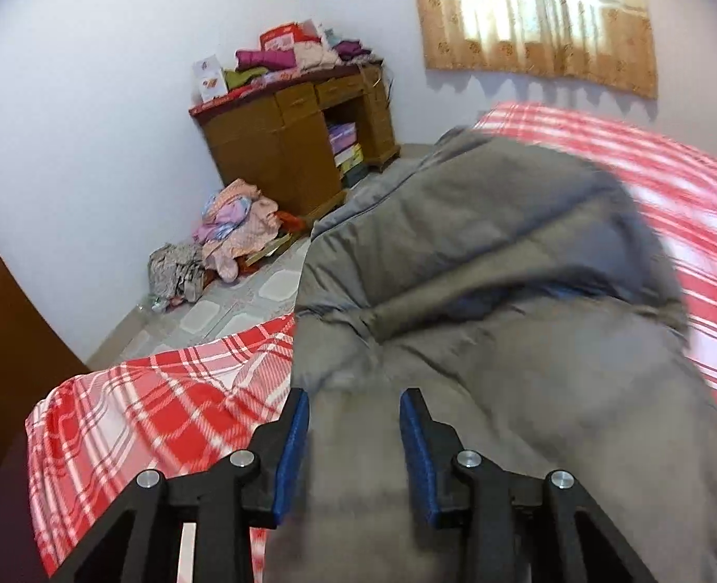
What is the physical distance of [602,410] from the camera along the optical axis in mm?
75

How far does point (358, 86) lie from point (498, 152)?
70.94 inches

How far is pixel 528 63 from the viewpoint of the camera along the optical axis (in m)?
1.29

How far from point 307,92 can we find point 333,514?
1539mm

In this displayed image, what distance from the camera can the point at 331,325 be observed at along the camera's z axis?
0.17 metres

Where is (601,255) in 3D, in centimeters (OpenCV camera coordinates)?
(11.3, -1.9, 11.8)

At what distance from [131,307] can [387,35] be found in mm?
2170

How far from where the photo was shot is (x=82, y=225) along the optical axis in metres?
0.97

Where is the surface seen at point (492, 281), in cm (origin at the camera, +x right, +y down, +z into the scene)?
(6.0, -0.5, 13.6)

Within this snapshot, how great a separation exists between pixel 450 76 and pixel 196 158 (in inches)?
61.62

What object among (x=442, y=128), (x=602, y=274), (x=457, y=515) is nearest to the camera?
(x=457, y=515)

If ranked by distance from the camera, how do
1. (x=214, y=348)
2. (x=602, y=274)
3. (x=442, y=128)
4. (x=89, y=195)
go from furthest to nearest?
1. (x=442, y=128)
2. (x=89, y=195)
3. (x=214, y=348)
4. (x=602, y=274)

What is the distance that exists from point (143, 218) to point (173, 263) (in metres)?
0.27

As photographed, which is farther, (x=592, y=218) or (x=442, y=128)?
(x=442, y=128)

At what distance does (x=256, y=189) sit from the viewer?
142.4 centimetres

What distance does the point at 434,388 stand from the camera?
0.12m

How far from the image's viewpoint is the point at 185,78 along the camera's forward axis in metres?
1.18

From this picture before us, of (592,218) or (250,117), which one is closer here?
(592,218)

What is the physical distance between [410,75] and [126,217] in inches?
72.55

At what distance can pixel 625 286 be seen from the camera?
0.372 ft

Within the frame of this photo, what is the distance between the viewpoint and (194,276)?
1.35 meters

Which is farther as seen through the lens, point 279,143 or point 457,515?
point 279,143

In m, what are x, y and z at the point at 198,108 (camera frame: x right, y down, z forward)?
(-0.771, -0.907, 1.244)
